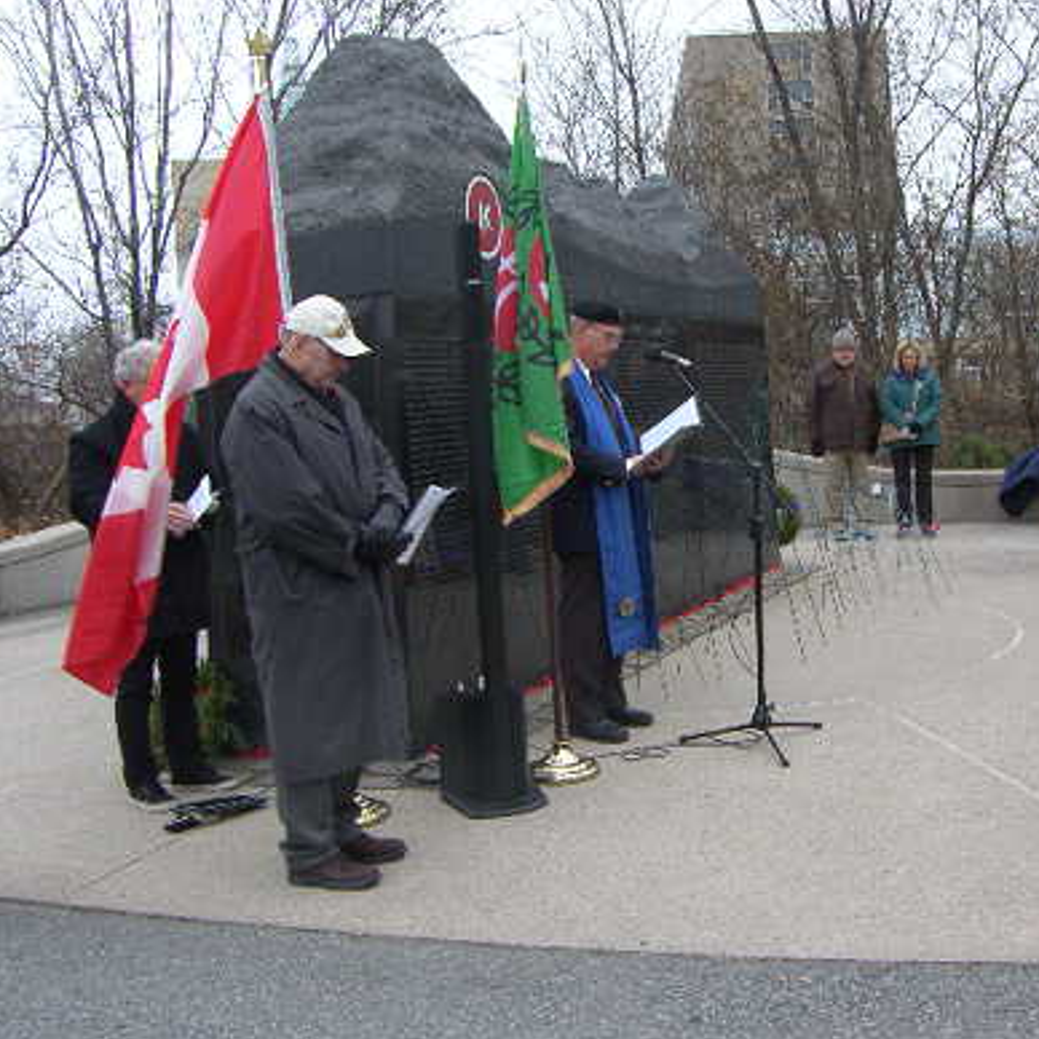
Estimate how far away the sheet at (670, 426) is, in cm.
538.0
